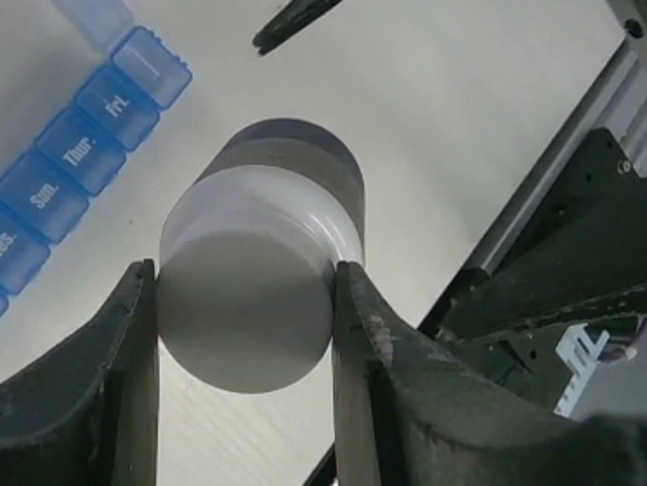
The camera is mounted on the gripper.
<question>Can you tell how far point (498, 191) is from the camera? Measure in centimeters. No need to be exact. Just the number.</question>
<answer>49</answer>
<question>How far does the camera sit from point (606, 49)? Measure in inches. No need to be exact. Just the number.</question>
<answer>22</answer>
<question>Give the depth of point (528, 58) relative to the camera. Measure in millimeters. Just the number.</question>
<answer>513</answer>
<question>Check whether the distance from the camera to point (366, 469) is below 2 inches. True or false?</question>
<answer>False</answer>
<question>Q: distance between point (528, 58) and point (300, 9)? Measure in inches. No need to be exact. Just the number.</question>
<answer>16</answer>
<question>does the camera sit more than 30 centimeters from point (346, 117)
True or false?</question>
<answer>True</answer>
